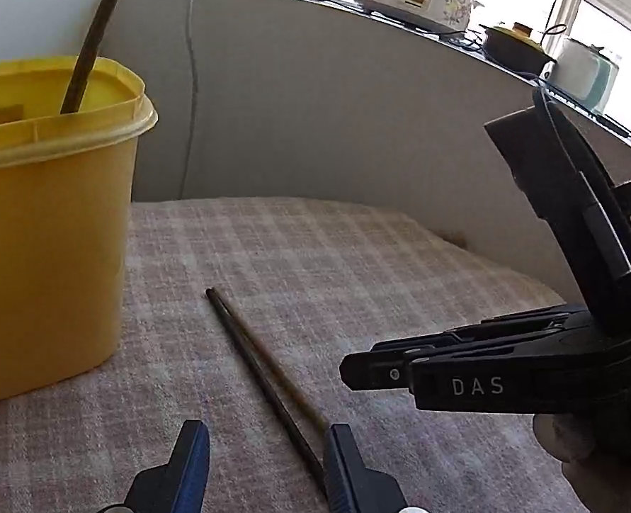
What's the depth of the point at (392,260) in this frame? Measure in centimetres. About 37.6 centimetres from the camera.
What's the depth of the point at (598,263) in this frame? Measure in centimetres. About 11.7 centimetres from the camera.
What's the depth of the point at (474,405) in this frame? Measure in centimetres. About 13.1 centimetres from the camera.
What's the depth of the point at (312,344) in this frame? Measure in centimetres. About 26.8 centimetres from the camera.
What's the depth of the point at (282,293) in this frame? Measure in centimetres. About 29.9 centimetres from the camera.
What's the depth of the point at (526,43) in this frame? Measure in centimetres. About 81.0 centimetres from the camera.
